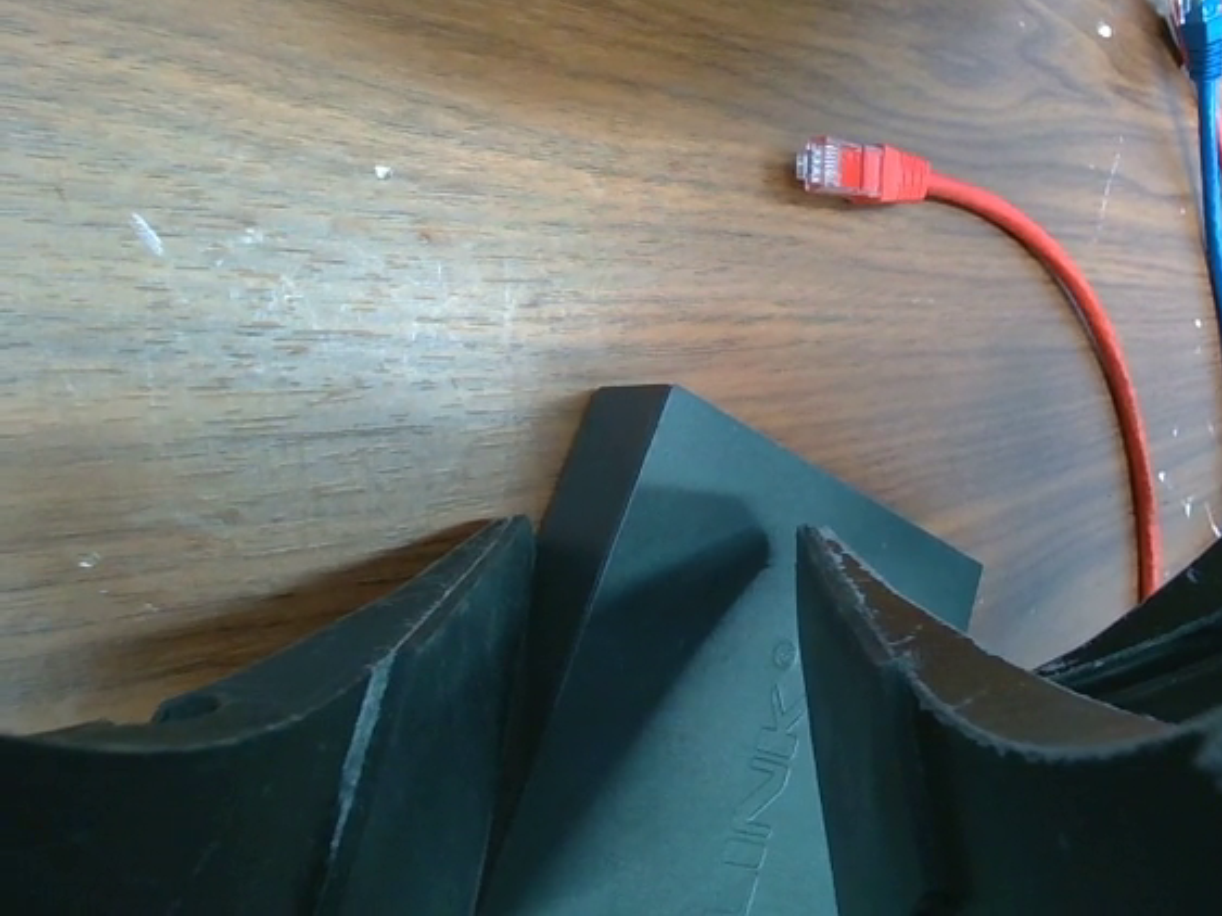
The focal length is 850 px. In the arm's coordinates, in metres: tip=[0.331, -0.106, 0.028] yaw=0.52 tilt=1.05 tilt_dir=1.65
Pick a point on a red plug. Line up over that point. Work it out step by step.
Red plug: pixel (856, 172)
Going straight down, the gripper lands at: (661, 541)
Gap right in the picture: about 0.060 m
Gap up in the picture: about 0.080 m
Picture right, in the arm's axes = (cos(yaw), sin(yaw)) = (cos(0.52), sin(0.52)) = (0.868, 0.497)
Picture up, in the arm's axes = (-sin(yaw), cos(yaw)) = (-0.497, 0.868)
Move = gap right * picture right + gap up * picture up = 0.060 * (0.868, 0.497) + 0.080 * (-0.497, 0.868) = (0.012, 0.099) m
New position = tip + move = (0.331, -0.106) + (0.012, 0.099) = (0.343, -0.007) m
Length of the move = sqrt(0.012^2 + 0.099^2) = 0.100 m
Already lined up (within 0.02 m)? 0.100 >= 0.02, so no
